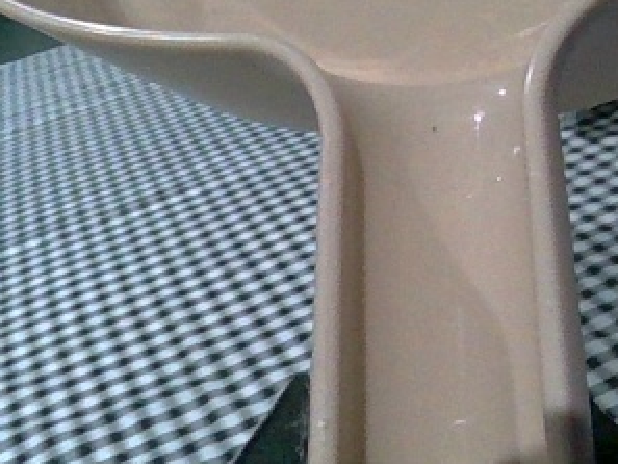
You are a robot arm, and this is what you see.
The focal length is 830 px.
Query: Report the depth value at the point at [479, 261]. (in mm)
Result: It's about 93 millimetres away.
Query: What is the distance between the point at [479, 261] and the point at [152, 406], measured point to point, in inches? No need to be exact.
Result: About 20 inches.
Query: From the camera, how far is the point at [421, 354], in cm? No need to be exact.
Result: Looks like 9 centimetres.
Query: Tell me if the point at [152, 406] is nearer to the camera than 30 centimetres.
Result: No
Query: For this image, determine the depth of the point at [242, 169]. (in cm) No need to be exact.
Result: Close to 84 centimetres.
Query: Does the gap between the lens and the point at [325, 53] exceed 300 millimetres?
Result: No
